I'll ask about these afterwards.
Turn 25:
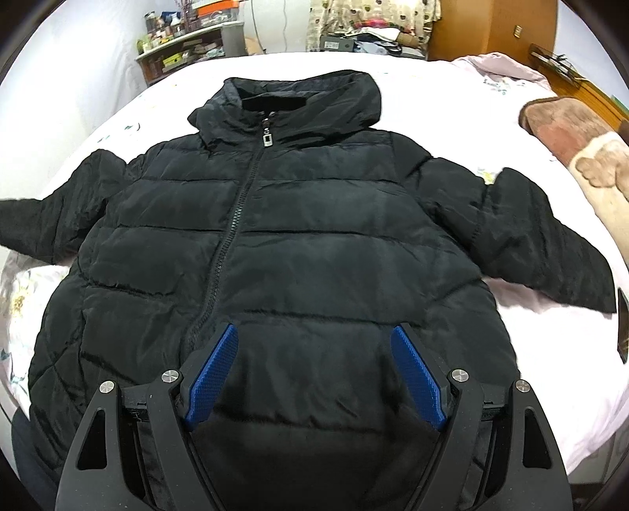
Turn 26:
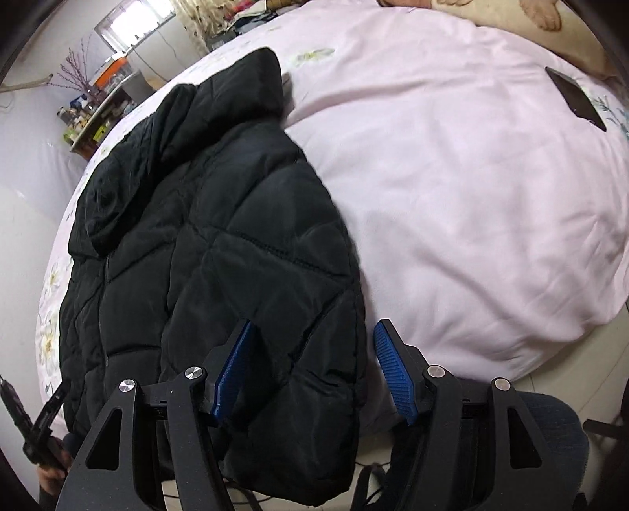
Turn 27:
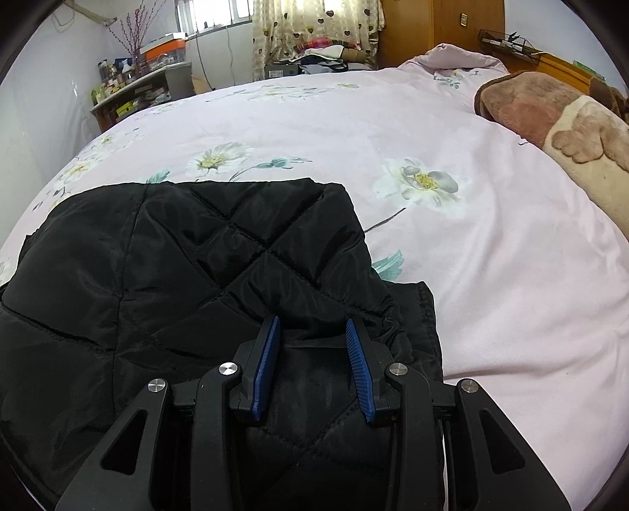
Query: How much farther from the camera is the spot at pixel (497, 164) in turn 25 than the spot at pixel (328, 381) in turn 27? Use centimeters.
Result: 20.4 cm
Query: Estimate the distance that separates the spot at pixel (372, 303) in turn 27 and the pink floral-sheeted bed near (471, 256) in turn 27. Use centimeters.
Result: 10.1 cm
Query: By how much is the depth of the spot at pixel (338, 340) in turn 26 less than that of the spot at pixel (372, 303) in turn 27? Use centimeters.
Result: 2.4 cm
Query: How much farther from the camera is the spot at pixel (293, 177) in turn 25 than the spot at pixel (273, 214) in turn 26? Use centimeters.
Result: 13.1 cm
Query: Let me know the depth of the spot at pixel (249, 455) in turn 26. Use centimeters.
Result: 8.4 cm
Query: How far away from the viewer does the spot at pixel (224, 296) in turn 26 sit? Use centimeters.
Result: 12.5 cm
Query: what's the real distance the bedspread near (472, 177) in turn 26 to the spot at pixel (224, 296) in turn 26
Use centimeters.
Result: 17.3 cm
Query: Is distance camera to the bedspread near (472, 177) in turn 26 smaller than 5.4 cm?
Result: no
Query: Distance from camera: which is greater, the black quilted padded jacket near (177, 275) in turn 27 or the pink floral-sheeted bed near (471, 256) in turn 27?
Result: the pink floral-sheeted bed
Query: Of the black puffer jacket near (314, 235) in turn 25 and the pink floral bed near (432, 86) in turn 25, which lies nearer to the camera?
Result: the black puffer jacket
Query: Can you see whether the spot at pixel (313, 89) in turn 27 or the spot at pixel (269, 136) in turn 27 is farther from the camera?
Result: the spot at pixel (313, 89) in turn 27
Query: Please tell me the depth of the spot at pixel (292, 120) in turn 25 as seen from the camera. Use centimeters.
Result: 28.8 cm
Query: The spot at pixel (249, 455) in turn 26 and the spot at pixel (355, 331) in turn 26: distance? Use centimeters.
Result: 7.9 cm
